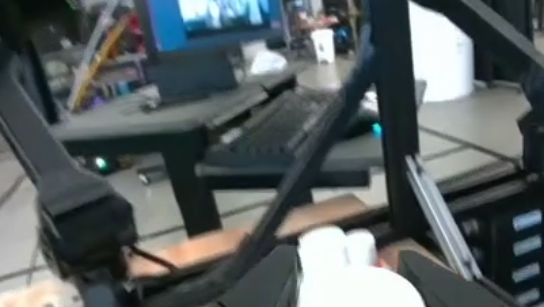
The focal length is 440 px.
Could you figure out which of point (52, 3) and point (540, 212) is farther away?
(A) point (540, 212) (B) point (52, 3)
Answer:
(A) point (540, 212)
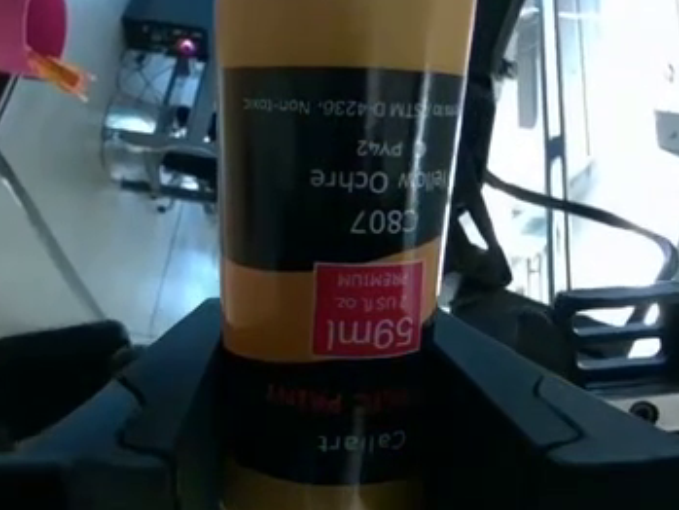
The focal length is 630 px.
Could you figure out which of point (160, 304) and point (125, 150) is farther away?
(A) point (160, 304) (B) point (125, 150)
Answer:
(A) point (160, 304)
